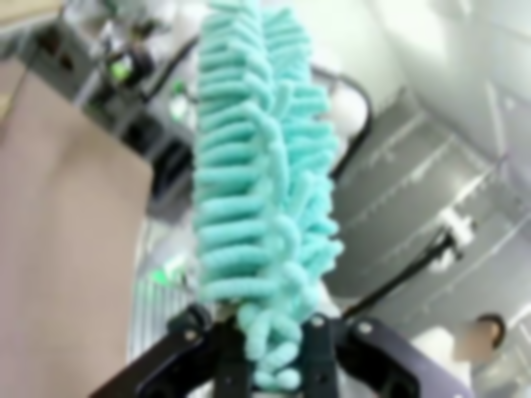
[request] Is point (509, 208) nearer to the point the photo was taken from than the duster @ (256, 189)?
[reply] No.
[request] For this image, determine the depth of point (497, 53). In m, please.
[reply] 1.24 metres.
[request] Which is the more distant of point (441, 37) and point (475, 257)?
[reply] Point (475, 257).
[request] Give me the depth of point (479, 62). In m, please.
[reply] 1.47 metres.
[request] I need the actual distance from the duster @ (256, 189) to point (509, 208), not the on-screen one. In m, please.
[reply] 2.90 metres.
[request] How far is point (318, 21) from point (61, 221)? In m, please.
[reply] 2.65 metres.
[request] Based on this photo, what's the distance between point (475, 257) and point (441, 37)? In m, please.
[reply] 1.74 metres.
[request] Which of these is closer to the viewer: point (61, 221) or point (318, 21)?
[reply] Point (61, 221).
